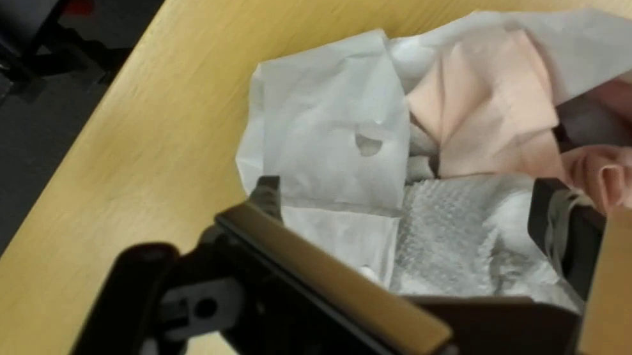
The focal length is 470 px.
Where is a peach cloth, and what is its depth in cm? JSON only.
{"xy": [480, 100], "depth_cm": 23.8}
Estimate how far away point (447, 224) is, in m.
0.230
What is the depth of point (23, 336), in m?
0.366
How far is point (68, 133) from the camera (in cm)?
134.8
